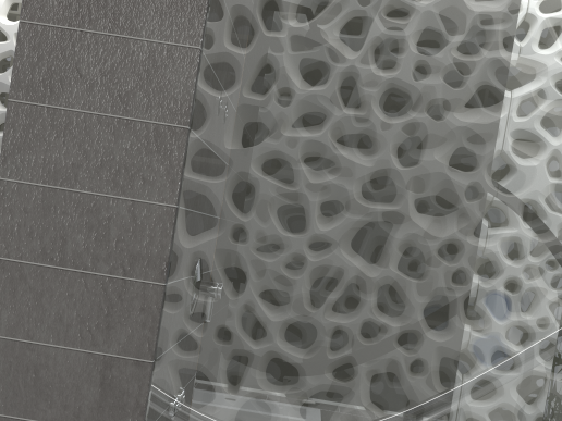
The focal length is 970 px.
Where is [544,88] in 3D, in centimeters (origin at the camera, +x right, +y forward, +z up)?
(43, 162, 20)

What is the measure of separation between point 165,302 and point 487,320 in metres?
0.54

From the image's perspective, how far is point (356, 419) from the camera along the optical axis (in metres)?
1.61

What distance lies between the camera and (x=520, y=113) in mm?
1617

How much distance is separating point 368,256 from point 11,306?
612 millimetres

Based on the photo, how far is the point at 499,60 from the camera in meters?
1.62

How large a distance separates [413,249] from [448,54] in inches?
12.8

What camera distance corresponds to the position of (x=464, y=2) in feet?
5.33

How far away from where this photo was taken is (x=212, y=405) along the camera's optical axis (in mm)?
1616

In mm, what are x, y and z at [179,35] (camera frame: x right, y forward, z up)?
(-170, 1636, 291)

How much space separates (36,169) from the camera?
64.4 inches

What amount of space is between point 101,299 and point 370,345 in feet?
1.51

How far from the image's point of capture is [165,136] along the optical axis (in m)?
1.63

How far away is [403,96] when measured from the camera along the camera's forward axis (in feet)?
5.32

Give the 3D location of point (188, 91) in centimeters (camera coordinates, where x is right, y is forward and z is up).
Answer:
(-15, 163, 20)

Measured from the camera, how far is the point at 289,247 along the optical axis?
1621mm

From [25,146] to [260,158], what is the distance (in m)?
0.40

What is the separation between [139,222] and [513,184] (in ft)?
2.05
